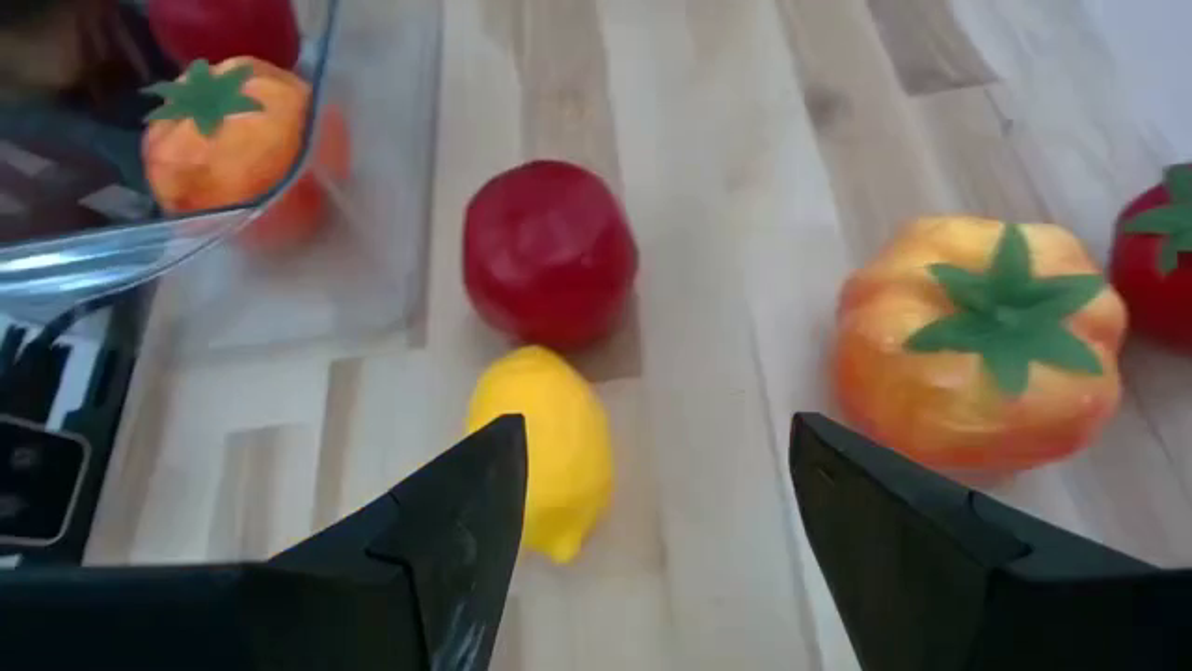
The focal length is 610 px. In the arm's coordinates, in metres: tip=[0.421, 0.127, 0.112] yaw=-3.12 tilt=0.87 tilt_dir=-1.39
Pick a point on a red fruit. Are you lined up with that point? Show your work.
Red fruit: at (550, 252)
Going straight down, the gripper lands at: (701, 555)
Error right in the image ≈ -0.040 m
Error up in the image ≈ 0.089 m
Image right, in the arm's axes = (cos(yaw), sin(yaw)) = (cos(-3.12), sin(-3.12)) = (-1.000, -0.022)
Image up, in the arm's axes = (-sin(yaw), cos(yaw)) = (0.022, -1.000)
Move = error right × image right + error up × image up = -0.040 × (-1.000, -0.022) + 0.089 × (0.022, -1.000) = (0.042, -0.088) m
Target = tip + move = (0.421, 0.127) + (0.042, -0.088) = (0.463, 0.039) m
Distance to move = √(0.042² + (-0.088)²) = 0.098 m
Lined up (within 0.02 m)? 0.098 ≥ 0.02, so no
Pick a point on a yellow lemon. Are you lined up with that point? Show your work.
Yellow lemon: at (542, 448)
Going straight down, the gripper lands at: (701, 555)
Error right in the image ≈ -0.044 m
Error up in the image ≈ 0.026 m
Image right, in the arm's axes = (cos(yaw), sin(yaw)) = (cos(-3.12), sin(-3.12)) = (-1.000, -0.022)
Image up, in the arm's axes = (-sin(yaw), cos(yaw)) = (0.022, -1.000)
Move = error right × image right + error up × image up = -0.044 × (-1.000, -0.022) + 0.026 × (0.022, -1.000) = (0.045, -0.025) m
Target = tip + move = (0.421, 0.127) + (0.045, -0.025) = (0.466, 0.102) m
Distance to move = √(0.045² + (-0.025)²) = 0.051 m
Lined up (within 0.02 m)? 0.051 ≥ 0.02, so no
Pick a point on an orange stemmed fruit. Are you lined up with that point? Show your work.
Orange stemmed fruit: at (978, 336)
Going straight down, the gripper lands at: (701, 555)
Error right in the image ≈ 0.082 m
Error up in the image ≈ 0.043 m
Image right, in the arm's axes = (cos(yaw), sin(yaw)) = (cos(-3.12), sin(-3.12)) = (-1.000, -0.022)
Image up, in the arm's axes = (-sin(yaw), cos(yaw)) = (0.022, -1.000)
Move = error right × image right + error up × image up = 0.082 × (-1.000, -0.022) + 0.043 × (0.022, -1.000) = (-0.081, -0.045) m
Target = tip + move = (0.421, 0.127) + (-0.081, -0.045) = (0.340, 0.082) m
Distance to move = √((-0.081)² + (-0.045)²) = 0.093 m
Lined up (within 0.02 m)? 0.093 ≥ 0.02, so no
